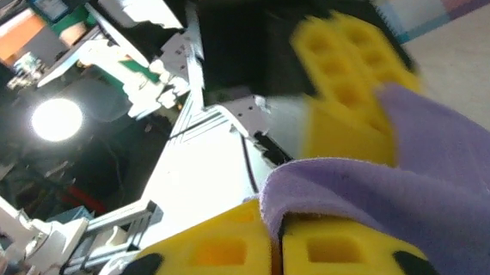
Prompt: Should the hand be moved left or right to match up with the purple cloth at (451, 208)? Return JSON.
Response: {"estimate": "right"}

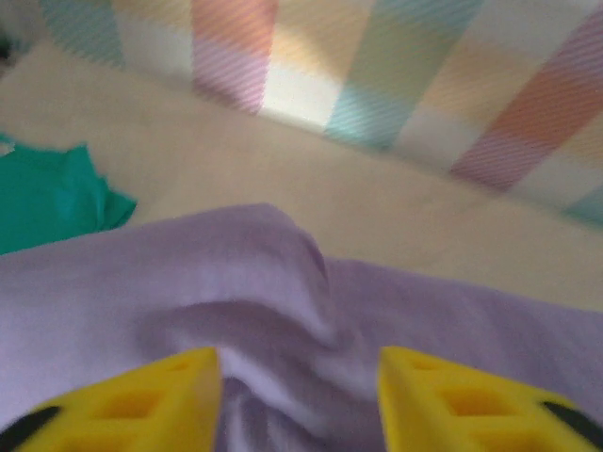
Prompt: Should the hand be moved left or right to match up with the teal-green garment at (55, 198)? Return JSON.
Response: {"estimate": "left"}

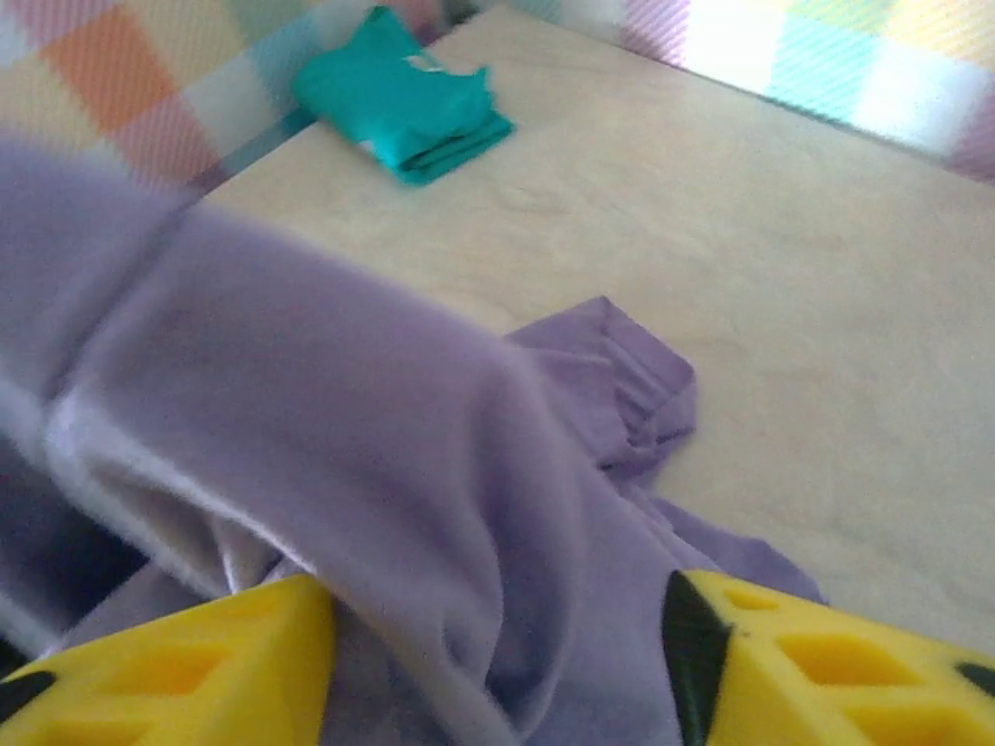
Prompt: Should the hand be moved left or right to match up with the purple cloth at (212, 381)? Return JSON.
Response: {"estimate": "left"}

